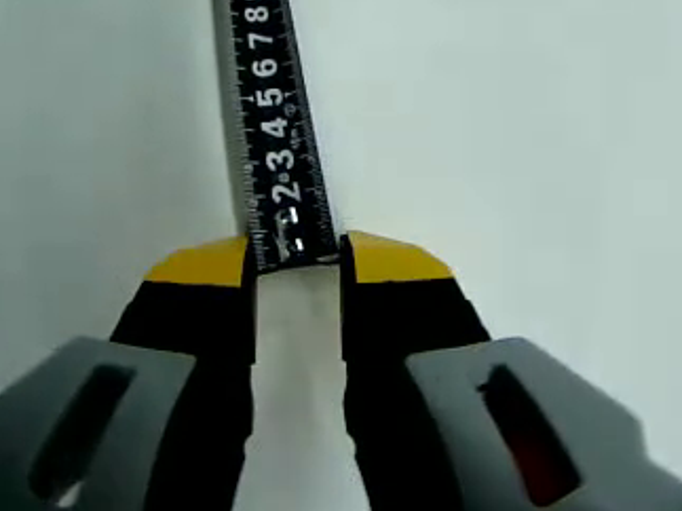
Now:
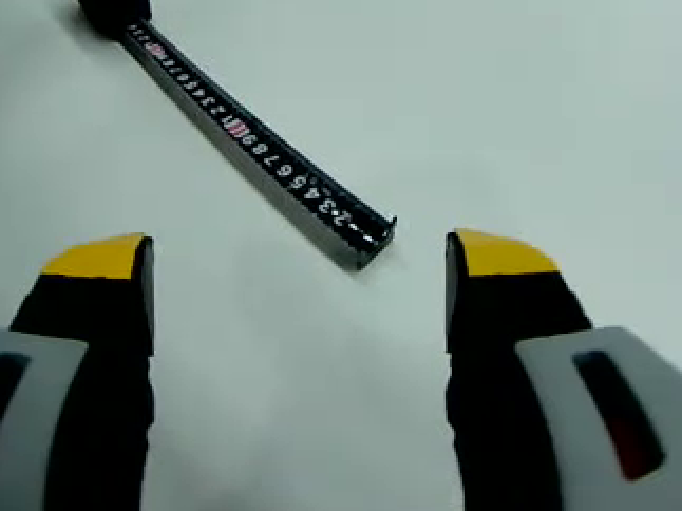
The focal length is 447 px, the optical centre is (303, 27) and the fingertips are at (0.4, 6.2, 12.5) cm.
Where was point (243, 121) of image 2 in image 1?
out of view
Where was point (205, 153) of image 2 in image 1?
out of view
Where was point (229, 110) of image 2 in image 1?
out of view
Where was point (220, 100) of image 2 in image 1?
out of view
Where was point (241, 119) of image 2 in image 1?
out of view
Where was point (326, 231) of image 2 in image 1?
[249, 198]
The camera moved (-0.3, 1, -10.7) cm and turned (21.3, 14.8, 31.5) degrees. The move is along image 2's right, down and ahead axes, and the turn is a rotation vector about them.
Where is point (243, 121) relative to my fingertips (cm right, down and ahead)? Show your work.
Same point in image 1: out of view, so can't triangulate
Depth ≈ 24.6 cm
Right of the camera = (x − centre x) × depth ÷ focal length = (243 − 303) × 24.6 ÷ 447 = -3.3 cm
Down from the camera = (y − centre y) × depth ÷ focal length = (121 − 27) × 24.6 ÷ 447 = 5.2 cm
From the fingertips = (right, down, depth) − fingertips = (-3.3, 5.2, 24.6) − (0.4, 6.2, 12.5) = (-3.7, -1.0, 12.1) cm
Is that point where the fingertips would close? no
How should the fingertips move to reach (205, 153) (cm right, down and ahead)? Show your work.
Same point in image 1: out of view, so can't triangulate
Depth ≈ 24.7 cm
Right of the camera ≈ -5.6 cm
Down from the camera ≈ 7.2 cm
From the fingertips = (right, down, depth) − fingertips = (-5.6, 7.2, 24.7) − (0.4, 6.2, 12.5) = (-6.0, 1.0, 12.2) cm
Is that point where the fingertips would close? no
